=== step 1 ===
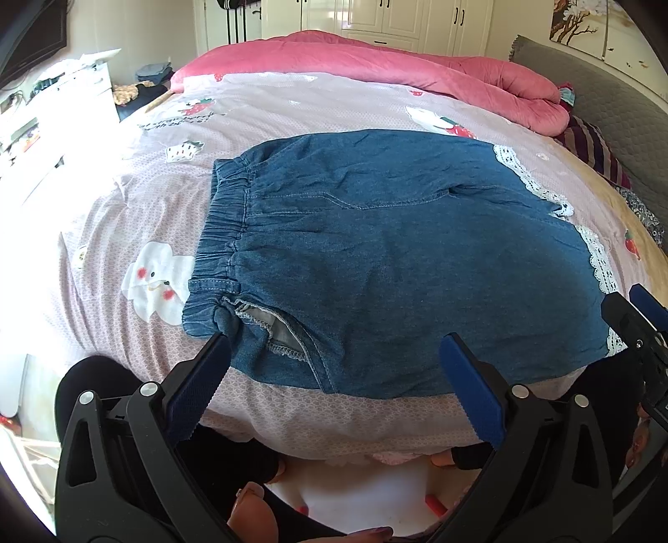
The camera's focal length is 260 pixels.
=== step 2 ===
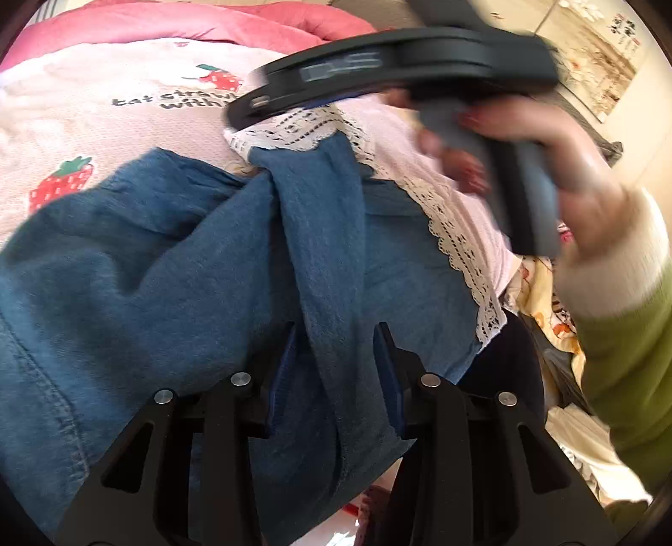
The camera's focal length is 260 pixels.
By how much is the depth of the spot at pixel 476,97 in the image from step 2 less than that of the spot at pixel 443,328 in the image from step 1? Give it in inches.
3.8
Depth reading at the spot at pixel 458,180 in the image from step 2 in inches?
4.8
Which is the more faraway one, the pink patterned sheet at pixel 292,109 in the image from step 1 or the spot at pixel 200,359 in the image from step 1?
pink patterned sheet at pixel 292,109 in the image from step 1
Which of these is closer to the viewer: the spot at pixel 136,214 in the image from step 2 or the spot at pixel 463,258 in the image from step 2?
spot at pixel 136,214 in the image from step 2
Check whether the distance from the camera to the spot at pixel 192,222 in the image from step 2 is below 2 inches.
no
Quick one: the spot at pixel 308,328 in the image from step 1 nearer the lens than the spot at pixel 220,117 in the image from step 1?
yes
